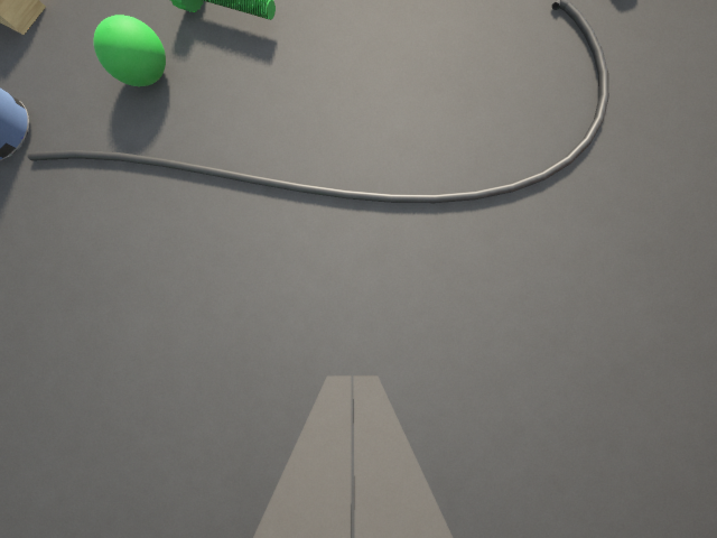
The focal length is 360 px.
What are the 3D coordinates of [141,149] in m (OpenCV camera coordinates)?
(-0.147, -0.081, 0.245)

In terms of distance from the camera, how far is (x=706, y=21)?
23.4cm

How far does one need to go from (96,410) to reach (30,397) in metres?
0.044

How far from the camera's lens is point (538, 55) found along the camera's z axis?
238 millimetres

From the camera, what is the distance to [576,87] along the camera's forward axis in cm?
23.1

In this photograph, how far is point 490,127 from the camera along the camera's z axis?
9.08 inches

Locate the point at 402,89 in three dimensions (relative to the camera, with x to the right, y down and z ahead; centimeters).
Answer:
(2.9, -11.9, 24.0)

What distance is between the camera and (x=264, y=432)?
0.206m

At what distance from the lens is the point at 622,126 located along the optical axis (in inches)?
8.85

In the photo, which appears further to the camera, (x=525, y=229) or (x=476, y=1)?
(x=476, y=1)

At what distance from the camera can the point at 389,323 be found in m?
0.212

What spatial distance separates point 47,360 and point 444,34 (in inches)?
12.99

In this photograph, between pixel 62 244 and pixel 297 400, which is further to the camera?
pixel 62 244

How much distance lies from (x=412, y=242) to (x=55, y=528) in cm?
26.1

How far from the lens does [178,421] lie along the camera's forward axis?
21.0 cm

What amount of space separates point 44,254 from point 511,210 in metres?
0.299

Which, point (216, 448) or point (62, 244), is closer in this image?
point (216, 448)
